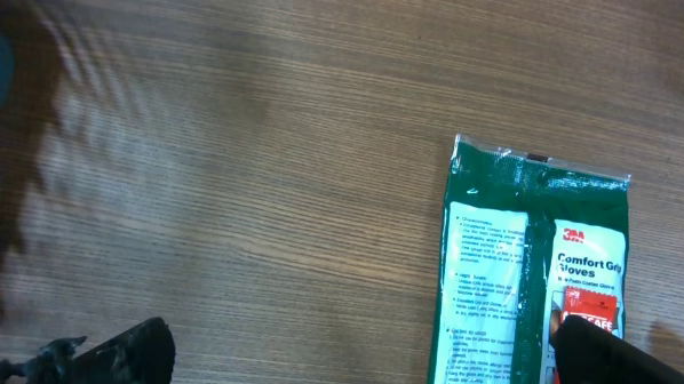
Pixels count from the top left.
Report fingertip-to-green packet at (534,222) range.
Answer: about 0.184 m
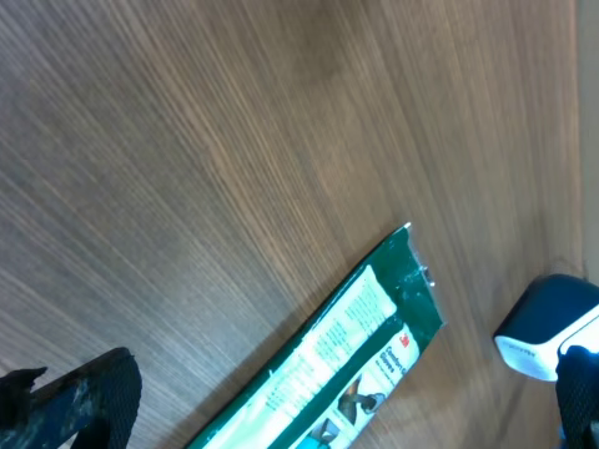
Report fingertip-to-green packet range.
Answer: about 0.212 m
